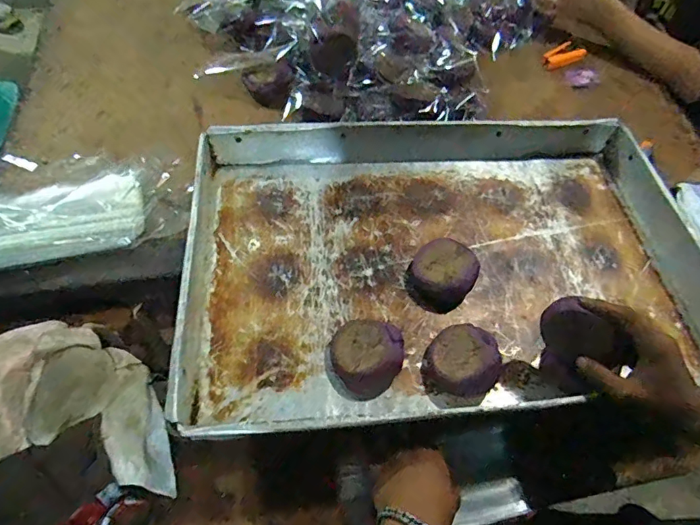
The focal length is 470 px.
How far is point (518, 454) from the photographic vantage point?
492 mm

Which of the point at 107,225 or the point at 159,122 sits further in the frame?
the point at 159,122

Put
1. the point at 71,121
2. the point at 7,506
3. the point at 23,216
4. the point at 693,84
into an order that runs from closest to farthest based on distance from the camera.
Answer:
the point at 7,506, the point at 23,216, the point at 71,121, the point at 693,84

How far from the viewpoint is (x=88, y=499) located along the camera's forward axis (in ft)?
1.523

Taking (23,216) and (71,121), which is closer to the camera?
(23,216)

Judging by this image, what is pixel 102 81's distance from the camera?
843 millimetres

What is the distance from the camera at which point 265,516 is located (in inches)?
19.00

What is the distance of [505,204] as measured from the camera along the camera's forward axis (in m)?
0.677

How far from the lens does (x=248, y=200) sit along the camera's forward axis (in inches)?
25.38

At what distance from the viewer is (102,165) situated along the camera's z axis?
2.014 ft

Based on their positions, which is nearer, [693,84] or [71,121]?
[71,121]

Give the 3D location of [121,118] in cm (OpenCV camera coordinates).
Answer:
(-38.4, -24.3, 80.4)

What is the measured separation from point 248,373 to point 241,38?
0.640 m

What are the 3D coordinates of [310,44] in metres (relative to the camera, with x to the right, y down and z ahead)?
(-0.068, -0.375, 0.812)

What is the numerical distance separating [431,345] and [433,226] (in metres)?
0.185

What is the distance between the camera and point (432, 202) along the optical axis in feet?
2.192

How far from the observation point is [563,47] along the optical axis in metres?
0.963

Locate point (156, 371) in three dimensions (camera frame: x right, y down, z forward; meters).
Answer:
(-0.215, 0.122, 0.532)

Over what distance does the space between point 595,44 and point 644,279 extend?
621mm

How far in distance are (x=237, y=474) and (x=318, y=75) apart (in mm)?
636

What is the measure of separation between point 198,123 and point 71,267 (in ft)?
1.116

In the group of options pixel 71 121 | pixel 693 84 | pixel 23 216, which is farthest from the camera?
pixel 693 84

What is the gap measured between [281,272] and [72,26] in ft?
2.418
